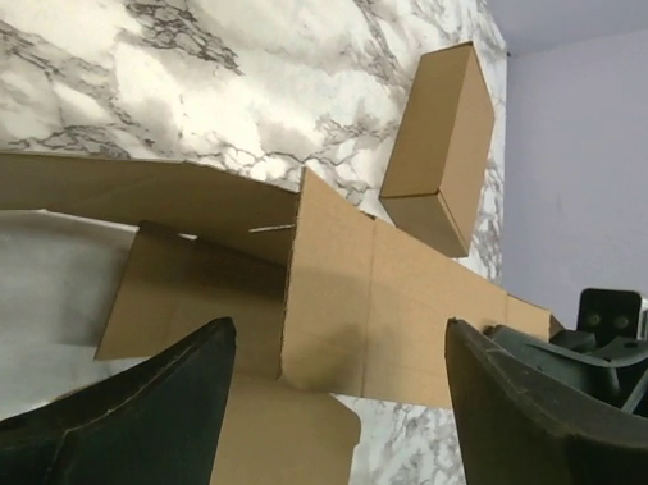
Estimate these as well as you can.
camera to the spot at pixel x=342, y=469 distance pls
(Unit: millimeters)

352 mm

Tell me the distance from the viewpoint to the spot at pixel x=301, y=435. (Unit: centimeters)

31.2 cm

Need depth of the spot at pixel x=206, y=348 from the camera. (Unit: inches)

4.9 in

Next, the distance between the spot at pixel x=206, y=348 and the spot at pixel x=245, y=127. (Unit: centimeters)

18.7 cm

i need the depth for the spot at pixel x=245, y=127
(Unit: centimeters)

28.7 cm

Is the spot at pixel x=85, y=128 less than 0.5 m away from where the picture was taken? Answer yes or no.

yes

